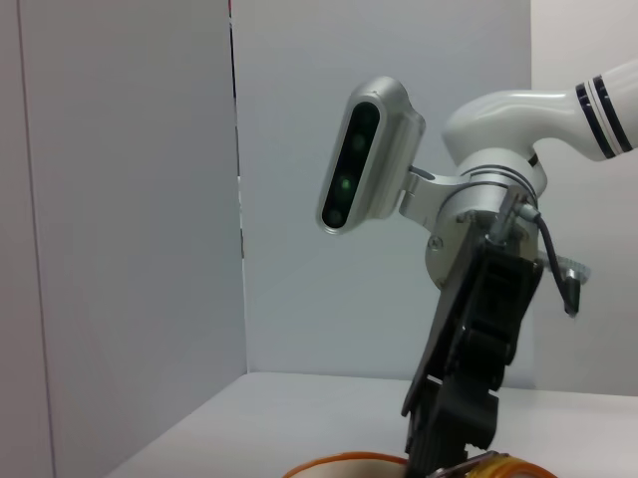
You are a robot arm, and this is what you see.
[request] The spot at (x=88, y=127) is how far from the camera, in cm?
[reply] 58.2 cm
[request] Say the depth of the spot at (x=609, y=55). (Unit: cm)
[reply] 115.1 cm
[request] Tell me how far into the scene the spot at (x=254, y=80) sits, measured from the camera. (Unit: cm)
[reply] 90.1 cm
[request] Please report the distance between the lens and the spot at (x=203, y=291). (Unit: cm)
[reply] 79.7 cm
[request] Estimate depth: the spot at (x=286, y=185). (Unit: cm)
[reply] 89.7 cm
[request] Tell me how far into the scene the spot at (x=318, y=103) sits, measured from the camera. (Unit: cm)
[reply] 87.6 cm
